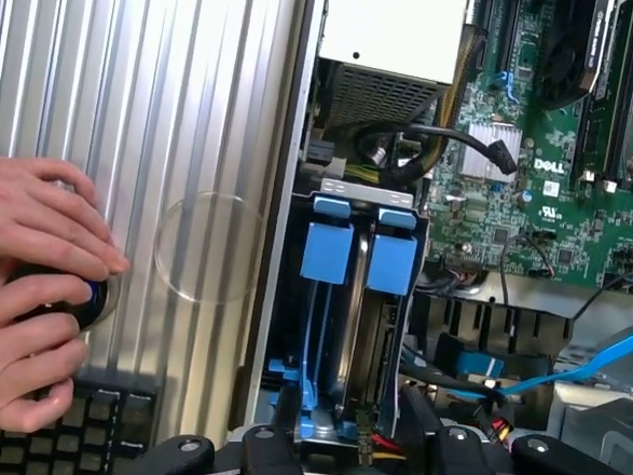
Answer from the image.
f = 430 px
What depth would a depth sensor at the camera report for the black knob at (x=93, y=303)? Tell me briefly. About 32.2 centimeters from the camera.
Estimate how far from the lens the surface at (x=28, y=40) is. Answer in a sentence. The camera is 34.2 centimeters from the surface at (x=28, y=40).
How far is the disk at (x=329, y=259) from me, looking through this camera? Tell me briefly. Close to 20.2 centimeters.
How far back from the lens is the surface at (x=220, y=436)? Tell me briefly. Roughly 36.2 centimeters.
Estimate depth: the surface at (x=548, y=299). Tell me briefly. 37.2 centimeters, roughly.
